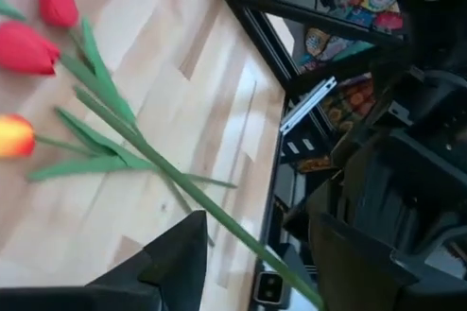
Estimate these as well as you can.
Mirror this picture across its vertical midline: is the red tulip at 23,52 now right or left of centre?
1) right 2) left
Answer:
1)
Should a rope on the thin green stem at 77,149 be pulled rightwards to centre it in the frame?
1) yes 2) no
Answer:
1)
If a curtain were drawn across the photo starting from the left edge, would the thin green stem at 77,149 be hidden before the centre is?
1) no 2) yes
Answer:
2)
